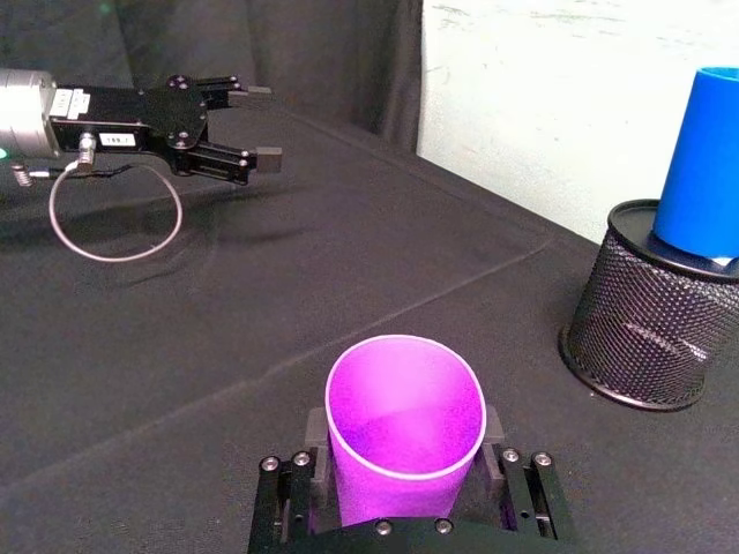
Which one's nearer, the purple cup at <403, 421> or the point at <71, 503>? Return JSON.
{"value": "purple cup at <403, 421>"}
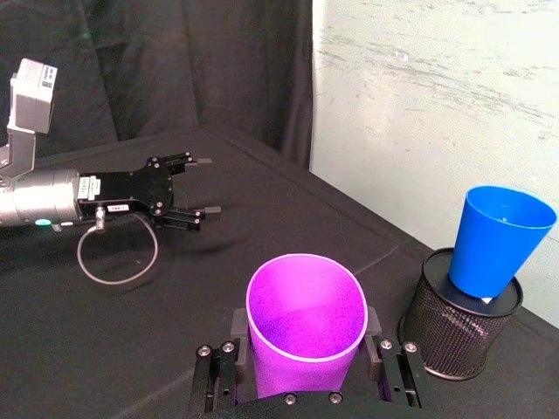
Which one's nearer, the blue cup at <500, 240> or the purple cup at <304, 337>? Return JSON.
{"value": "purple cup"}
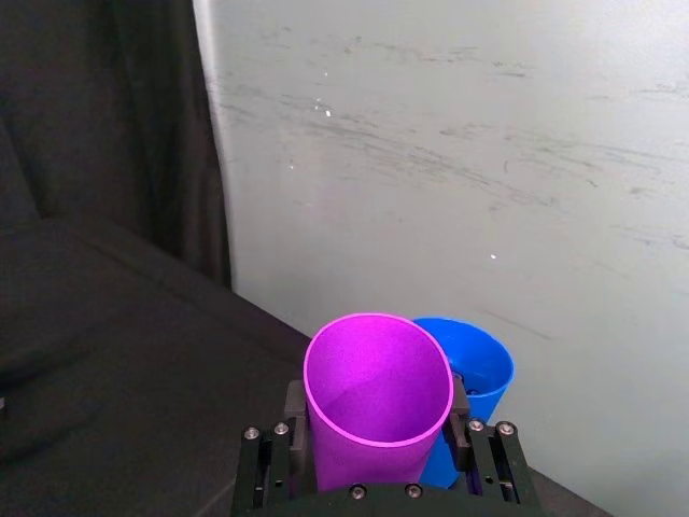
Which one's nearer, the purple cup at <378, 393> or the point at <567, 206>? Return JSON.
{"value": "purple cup at <378, 393>"}
